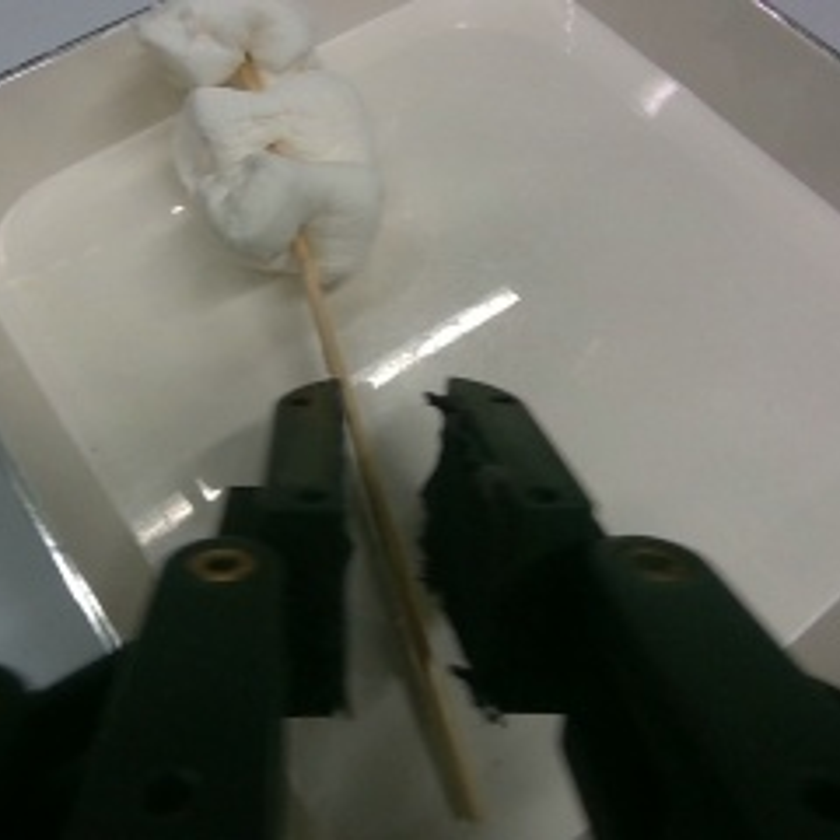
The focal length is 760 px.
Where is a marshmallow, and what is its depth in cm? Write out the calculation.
Pixel: (204, 47)
Edges: (148, 43), (309, 43)
Size in the image = 309 - 148 = 161 px
True size: about 2.7 cm
Depth = focal length * true size / size in the image = 760 * 2.7 / 161 = 12.7 cm
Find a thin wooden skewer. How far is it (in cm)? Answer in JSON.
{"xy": [407, 617], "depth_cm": 10.5}
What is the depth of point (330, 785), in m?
0.10
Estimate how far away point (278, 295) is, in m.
0.13
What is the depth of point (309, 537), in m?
0.07
